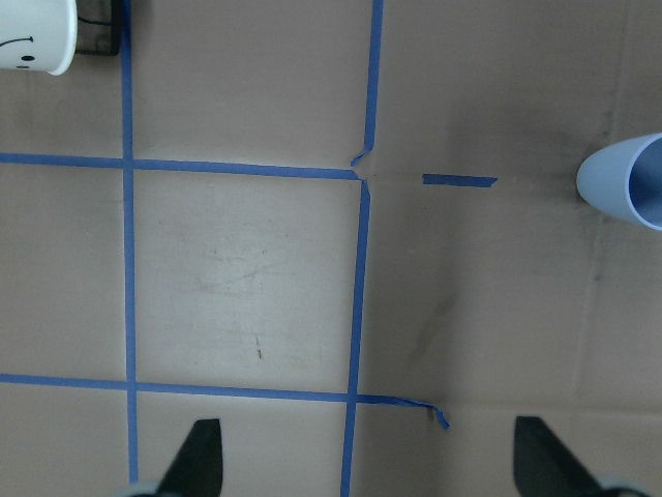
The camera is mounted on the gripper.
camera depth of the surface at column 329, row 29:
45.7 centimeters
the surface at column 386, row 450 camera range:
53.1 centimeters
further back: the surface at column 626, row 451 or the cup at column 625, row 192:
the surface at column 626, row 451
